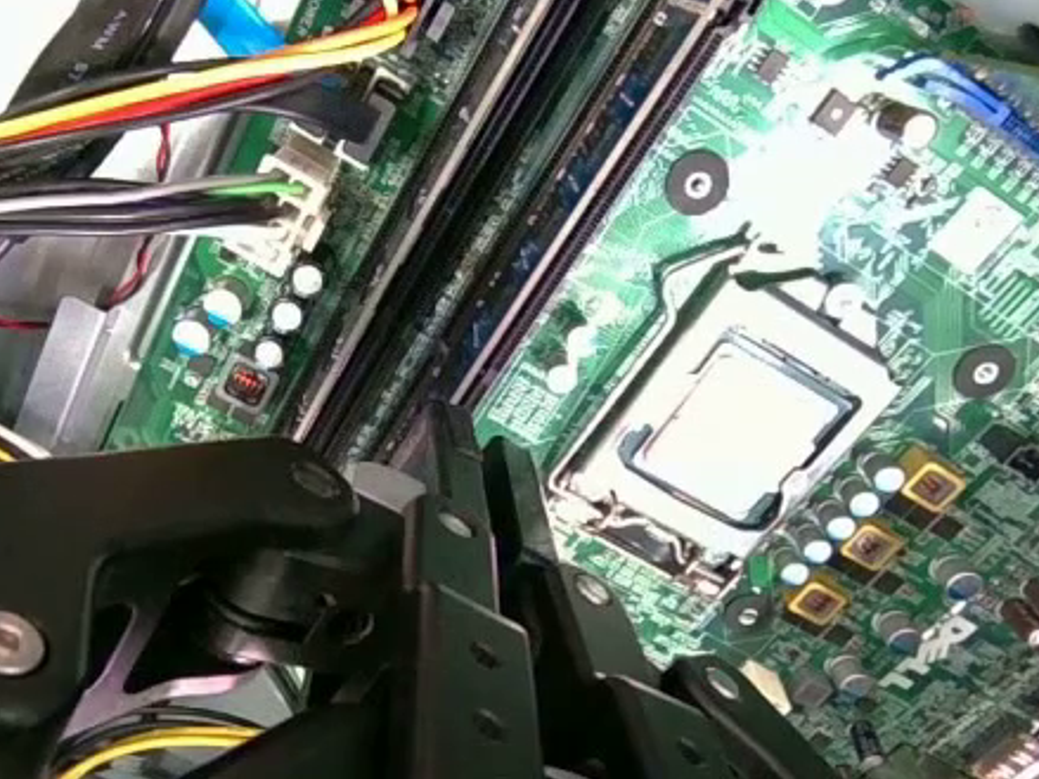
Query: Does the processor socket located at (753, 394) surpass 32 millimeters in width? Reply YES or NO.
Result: YES
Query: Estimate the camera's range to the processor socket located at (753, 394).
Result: About 195 millimeters
